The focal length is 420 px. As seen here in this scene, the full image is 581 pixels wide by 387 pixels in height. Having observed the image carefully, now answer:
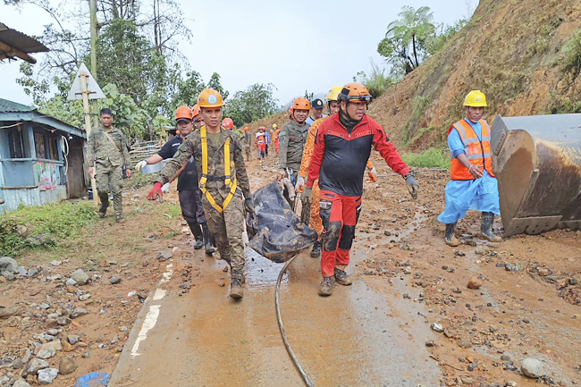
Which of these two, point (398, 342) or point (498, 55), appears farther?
point (498, 55)

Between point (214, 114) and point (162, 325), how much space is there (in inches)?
84.7

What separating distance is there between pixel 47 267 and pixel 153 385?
352cm

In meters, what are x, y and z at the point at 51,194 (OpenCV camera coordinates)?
(-6.84, 0.03, 12.08)

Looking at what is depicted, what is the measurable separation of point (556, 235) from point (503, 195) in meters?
0.84

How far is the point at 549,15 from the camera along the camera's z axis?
442 inches

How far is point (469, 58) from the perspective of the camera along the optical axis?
48.3 ft

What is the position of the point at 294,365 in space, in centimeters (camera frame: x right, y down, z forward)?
(3, 128, 316)

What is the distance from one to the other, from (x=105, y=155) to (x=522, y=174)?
279 inches

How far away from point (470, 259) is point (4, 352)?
16.2 ft

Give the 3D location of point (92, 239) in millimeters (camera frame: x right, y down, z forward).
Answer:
(-3384, 795, 7223)

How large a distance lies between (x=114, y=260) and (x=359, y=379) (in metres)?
4.40

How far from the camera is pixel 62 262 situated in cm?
598

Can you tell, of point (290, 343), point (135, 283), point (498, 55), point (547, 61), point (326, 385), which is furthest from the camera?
point (498, 55)

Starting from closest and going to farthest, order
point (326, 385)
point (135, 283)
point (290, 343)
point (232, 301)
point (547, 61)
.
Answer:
point (326, 385), point (290, 343), point (232, 301), point (135, 283), point (547, 61)

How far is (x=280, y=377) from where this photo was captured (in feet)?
9.93

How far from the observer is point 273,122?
128 feet

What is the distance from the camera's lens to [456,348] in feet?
10.7

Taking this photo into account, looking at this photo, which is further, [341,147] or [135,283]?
[135,283]

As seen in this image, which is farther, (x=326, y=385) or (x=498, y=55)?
(x=498, y=55)

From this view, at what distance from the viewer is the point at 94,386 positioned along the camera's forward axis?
3150 millimetres

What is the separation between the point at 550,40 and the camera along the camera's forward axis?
10.5m

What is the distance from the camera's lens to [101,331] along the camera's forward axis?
4113 millimetres
